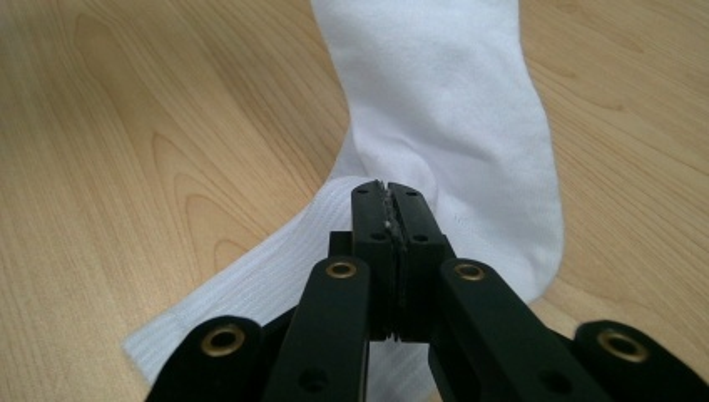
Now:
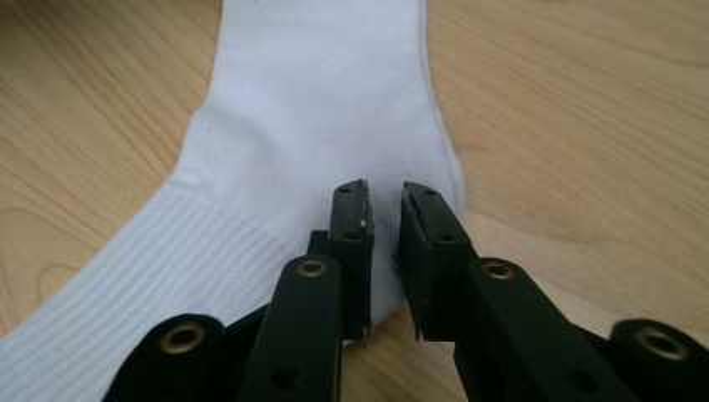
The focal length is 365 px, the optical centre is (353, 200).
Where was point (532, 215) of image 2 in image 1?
[575, 272]
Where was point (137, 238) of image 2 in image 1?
[285, 233]
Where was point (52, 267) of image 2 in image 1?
[225, 241]
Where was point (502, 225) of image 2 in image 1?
[552, 275]
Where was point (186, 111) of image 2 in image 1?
[323, 146]
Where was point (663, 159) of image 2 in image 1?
[685, 250]
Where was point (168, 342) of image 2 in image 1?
on the gripper
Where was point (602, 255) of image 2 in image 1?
[626, 313]
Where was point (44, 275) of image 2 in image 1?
[219, 246]
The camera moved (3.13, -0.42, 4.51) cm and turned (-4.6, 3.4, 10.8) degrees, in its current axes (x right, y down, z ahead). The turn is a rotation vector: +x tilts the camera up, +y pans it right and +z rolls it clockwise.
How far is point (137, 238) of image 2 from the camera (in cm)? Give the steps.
Same point in image 1: (285, 233)
Lens distortion: small
With the camera's turn undone = (285, 233) rotated by (4.6, -3.4, -10.8) degrees = (268, 218)
Disparity in x = 268 - 137 = 131 px
Pixels from centre = 268 - 353 = -85 px
Depth = (focal length * move right - pixels from centre * move ahead) / disparity = (365 * 3.13 - (-85) * 4.51) / 131 = (1142.45 - (-383.35)) / 131 = 1525.8 / 131 = 11.6 cm
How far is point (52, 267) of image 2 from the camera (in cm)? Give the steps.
Same point in image 1: (225, 241)
Lens distortion: small
With the camera's turn undone = (225, 241) rotated by (4.6, -3.4, -10.8) degrees = (209, 238)
Disparity in x = 209 - 52 = 157 px
Pixels from centre = 209 - 353 = -144 px
Depth = (focal length * move right - pixels from centre * move ahead) / disparity = (365 * 3.13 - (-144) * 4.51) / 157 = (1142.45 - (-649.44)) / 157 = 1791.89 / 157 = 11.4 cm
